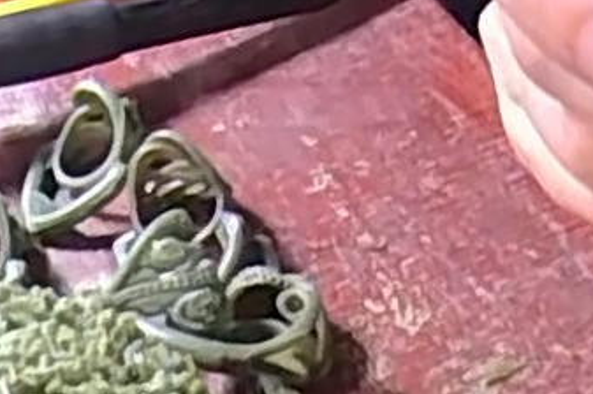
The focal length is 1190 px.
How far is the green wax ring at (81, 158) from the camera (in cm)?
28.8
